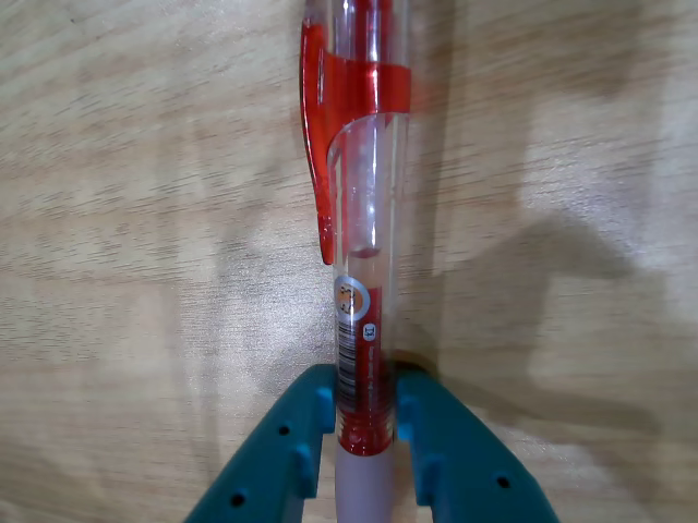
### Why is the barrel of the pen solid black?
The pen's barrel is not solid black; it is clear, with red showing inside.

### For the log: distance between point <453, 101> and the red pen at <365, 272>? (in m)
~0.054 m.

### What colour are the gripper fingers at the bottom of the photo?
Teal

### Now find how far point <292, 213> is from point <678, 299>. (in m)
~0.118 m.

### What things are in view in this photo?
A pen with a clip, two gripper fingers and a wood-grain surface are in view.

